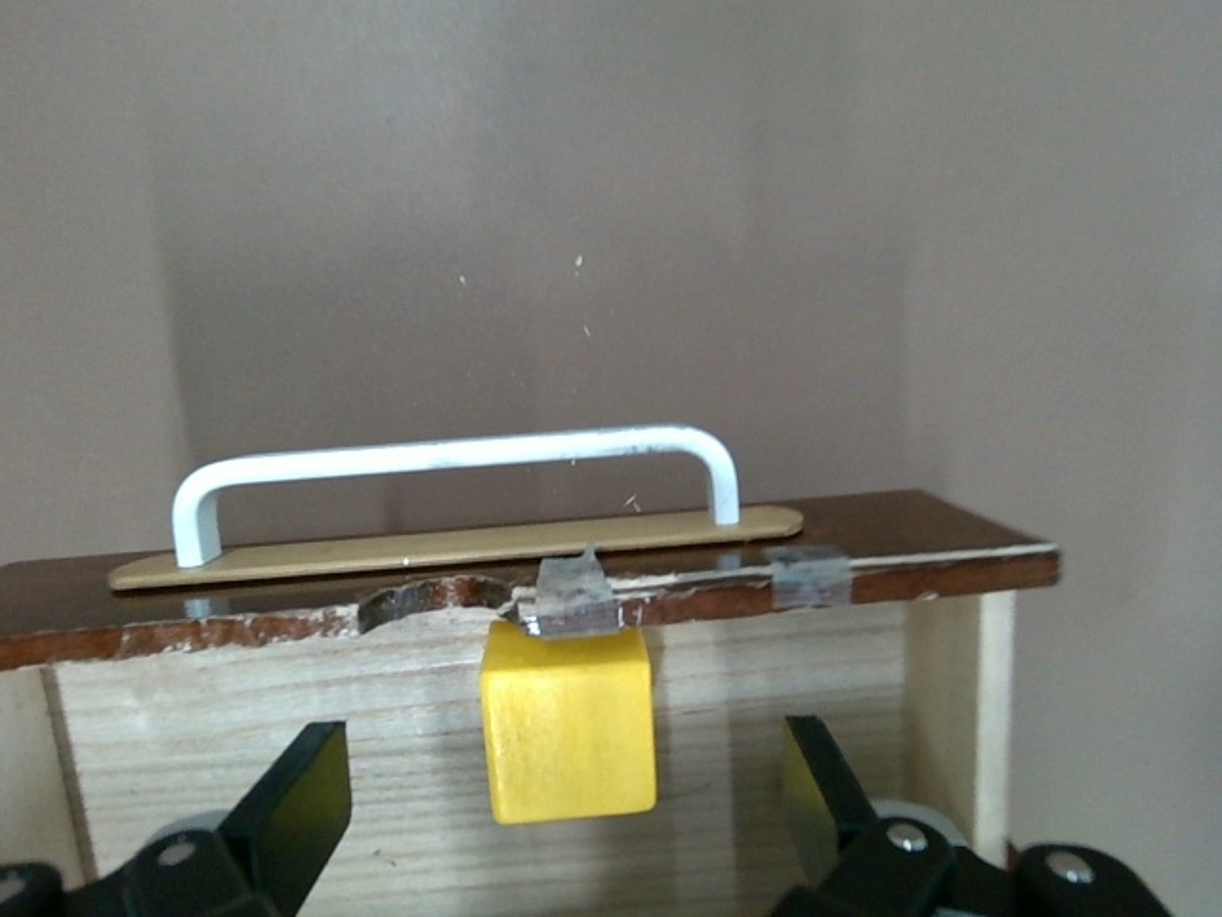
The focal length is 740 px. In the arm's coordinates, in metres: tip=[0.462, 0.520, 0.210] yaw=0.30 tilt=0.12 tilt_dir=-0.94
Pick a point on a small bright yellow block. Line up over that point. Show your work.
Small bright yellow block: pixel (566, 702)
Going straight down, the gripper lands at: (569, 641)
Error right in the picture ≈ -0.002 m
Error up in the picture ≈ -0.015 m
Picture right, in the arm's axes = (cos(yaw), sin(yaw)) = (cos(0.30), sin(0.30)) = (0.955, 0.296)
Picture up, in the arm's axes = (-sin(yaw), cos(yaw)) = (-0.296, 0.955)
Move = error right * picture right + error up * picture up = -0.002 * (0.955, 0.296) + (-0.015) * (-0.296, 0.955) = (0.003, -0.015) m
Target = tip + move = (0.462, 0.520) + (0.003, -0.015) = (0.465, 0.505) m
Length of the move = sqrt(0.003^2 + (-0.015)^2) = 0.015 m
Already lined up (within 0.02 m)? 0.015 < 0.02, so yes
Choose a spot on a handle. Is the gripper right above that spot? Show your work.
Handle: pixel (197, 533)
Going straight down, the gripper lands at: (569, 641)
Error right in the picture ≈ -0.108 m
Error up in the picture ≈ 0.028 m
Picture right, in the arm's axes = (cos(yaw), sin(yaw)) = (cos(0.30), sin(0.30)) = (0.955, 0.296)
Picture up, in the arm's axes = (-sin(yaw), cos(yaw)) = (-0.296, 0.955)
Move = error right * picture right + error up * picture up = -0.108 * (0.955, 0.296) + 0.028 * (-0.296, 0.955) = (-0.111, -0.005) m
Target = tip + move = (0.462, 0.520) + (-0.111, -0.005) = (0.351, 0.515) m
Length of the move = sqrt((-0.111)^2 + (-0.005)^2) = 0.111 m
Lined up (within 0.02 m)? 0.111 >= 0.02, so no
